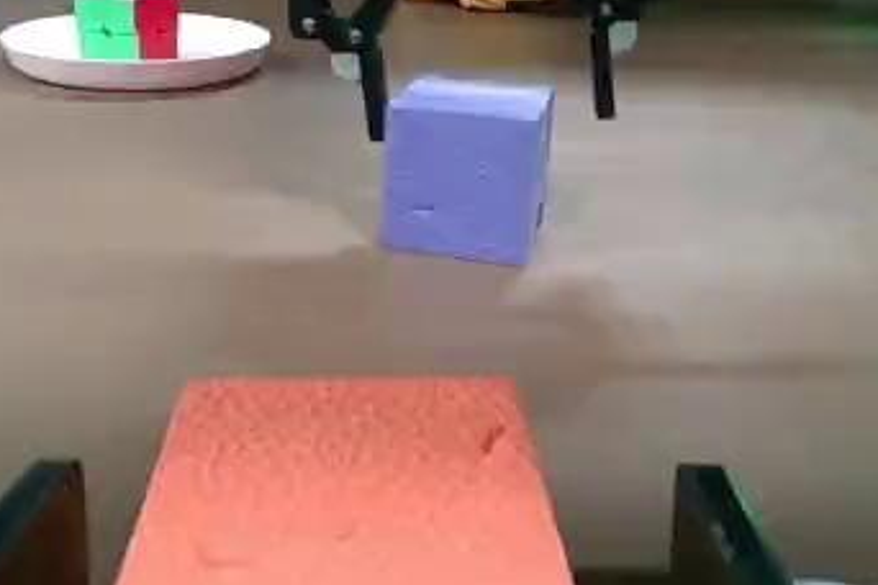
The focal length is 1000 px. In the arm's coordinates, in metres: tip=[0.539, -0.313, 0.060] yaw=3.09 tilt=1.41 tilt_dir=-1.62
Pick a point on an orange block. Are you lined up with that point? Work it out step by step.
Orange block: pixel (345, 555)
Going straight down, the gripper lands at: (385, 478)
Offset right in the picture ≈ -0.005 m
Offset up in the picture ≈ -0.020 m
Picture right, in the arm's axes = (cos(yaw), sin(yaw)) = (cos(3.09), sin(3.09)) = (-0.999, 0.052)
Picture up, in the arm's axes = (-sin(yaw), cos(yaw)) = (-0.052, -0.999)
Move = offset right · picture right + offset up · picture up = -0.005 · (-0.999, 0.052) + (-0.020) · (-0.052, -0.999) = (0.006, 0.020) m
Goal = tip + move = (0.539, -0.313) + (0.006, 0.020) = (0.545, -0.293) m
Distance to move = √(0.006² + 0.020²) = 0.021 m
Lined up (within 0.02 m)? 0.021 ≥ 0.02, so no
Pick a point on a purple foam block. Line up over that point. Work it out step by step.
Purple foam block: pixel (465, 170)
Going straight down, the gripper lands at: (385, 478)
Offset right in the picture ≈ 0.015 m
Offset up in the picture ≈ 0.237 m
Picture right, in the arm's axes = (cos(yaw), sin(yaw)) = (cos(3.09), sin(3.09)) = (-0.999, 0.052)
Picture up, in the arm's axes = (-sin(yaw), cos(yaw)) = (-0.052, -0.999)
Move = offset right · picture right + offset up · picture up = 0.015 · (-0.999, 0.052) + 0.237 · (-0.052, -0.999) = (-0.027, -0.236) m
Goal = tip + move = (0.539, -0.313) + (-0.027, -0.236) = (0.512, -0.549) m
Distance to move = √((-0.027)² + (-0.236)²) = 0.238 m
Lined up before the move (within 0.02 m)? 0.238 ≥ 0.02, so no
